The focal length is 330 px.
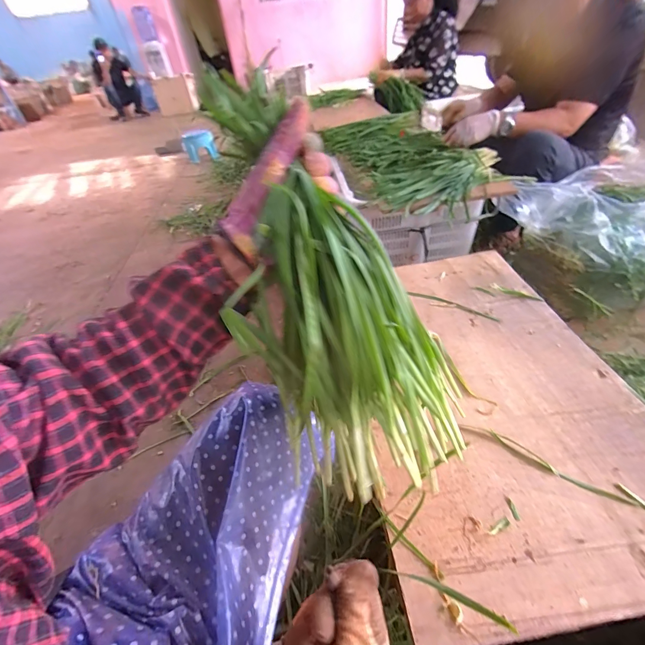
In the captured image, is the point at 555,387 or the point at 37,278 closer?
the point at 555,387

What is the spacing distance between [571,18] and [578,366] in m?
1.234

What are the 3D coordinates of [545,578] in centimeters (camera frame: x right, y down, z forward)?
(26.2, 30.2, 38.8)

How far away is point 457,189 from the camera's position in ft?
3.064

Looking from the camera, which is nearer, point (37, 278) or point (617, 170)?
point (617, 170)

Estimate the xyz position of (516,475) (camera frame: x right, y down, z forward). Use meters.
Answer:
(0.279, 0.221, 0.474)

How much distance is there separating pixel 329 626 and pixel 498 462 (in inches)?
13.90

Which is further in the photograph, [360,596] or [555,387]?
[555,387]

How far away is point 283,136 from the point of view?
26.5 cm

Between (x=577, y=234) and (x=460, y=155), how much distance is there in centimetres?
41.1

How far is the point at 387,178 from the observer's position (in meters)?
1.020

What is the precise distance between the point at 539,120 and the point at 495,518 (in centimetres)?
120.8

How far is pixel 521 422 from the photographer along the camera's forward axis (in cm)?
53.1

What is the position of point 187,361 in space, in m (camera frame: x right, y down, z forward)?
(-0.119, 0.035, 0.291)

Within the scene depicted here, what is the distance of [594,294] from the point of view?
0.936 metres

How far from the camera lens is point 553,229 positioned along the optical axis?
99.6 centimetres

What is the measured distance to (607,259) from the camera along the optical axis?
2.956 feet

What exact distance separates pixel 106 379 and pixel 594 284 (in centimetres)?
115.0

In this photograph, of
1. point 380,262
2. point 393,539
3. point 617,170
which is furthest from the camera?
point 617,170

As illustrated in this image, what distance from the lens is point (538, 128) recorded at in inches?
42.25

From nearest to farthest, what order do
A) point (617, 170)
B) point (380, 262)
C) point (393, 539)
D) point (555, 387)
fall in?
point (380, 262)
point (393, 539)
point (555, 387)
point (617, 170)

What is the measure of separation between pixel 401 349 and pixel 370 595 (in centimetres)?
19.6

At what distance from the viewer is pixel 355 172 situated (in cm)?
118.9
